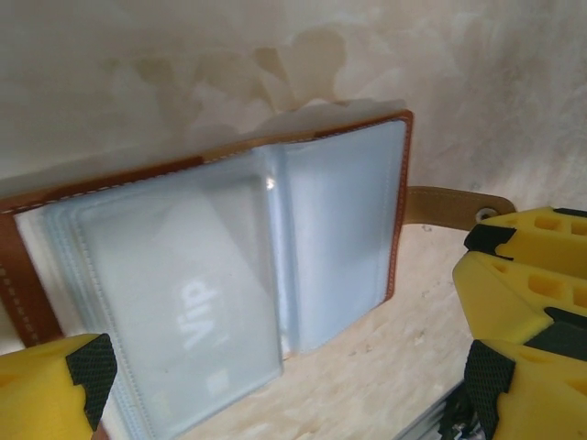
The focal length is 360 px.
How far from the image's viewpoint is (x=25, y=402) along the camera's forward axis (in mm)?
64

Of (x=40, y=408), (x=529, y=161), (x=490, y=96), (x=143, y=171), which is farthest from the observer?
(x=529, y=161)

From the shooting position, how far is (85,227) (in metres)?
0.093

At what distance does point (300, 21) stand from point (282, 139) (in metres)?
0.039

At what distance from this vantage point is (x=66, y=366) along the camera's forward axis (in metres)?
0.076

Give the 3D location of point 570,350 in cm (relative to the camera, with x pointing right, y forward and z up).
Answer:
(8.8, 11.1, -4.0)

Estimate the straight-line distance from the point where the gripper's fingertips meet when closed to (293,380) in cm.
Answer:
10.1

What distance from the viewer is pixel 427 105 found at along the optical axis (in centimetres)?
17.3

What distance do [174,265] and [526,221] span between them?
5.83 inches

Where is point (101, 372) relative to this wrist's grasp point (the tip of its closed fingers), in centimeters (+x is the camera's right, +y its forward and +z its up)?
(-4.7, -0.5, -0.3)

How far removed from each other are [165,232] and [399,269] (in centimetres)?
14.7

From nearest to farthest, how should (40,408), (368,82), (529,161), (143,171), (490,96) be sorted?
(40,408)
(143,171)
(368,82)
(490,96)
(529,161)

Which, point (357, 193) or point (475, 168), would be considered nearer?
point (357, 193)

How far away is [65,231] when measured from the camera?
0.298 ft

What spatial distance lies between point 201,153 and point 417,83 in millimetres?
109

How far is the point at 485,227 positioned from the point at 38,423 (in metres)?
0.168

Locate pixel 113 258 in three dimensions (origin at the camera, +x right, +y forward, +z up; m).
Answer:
(-0.048, 0.098, -0.010)

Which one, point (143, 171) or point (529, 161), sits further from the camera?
point (529, 161)

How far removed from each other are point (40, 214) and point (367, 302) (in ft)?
0.473

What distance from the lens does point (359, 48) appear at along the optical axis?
0.136 m

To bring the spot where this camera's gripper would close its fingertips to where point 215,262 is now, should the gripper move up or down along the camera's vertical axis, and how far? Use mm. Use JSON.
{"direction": "up", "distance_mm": 21}

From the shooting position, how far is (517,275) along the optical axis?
0.426 feet

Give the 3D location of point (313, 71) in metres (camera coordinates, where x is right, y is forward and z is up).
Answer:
(0.009, 0.127, 0.053)

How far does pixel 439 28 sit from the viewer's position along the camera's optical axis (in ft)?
0.525

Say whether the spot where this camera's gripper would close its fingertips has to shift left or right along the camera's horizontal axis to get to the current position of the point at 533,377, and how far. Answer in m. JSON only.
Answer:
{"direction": "right", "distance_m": 0.048}

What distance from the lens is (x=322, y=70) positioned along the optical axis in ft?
0.423
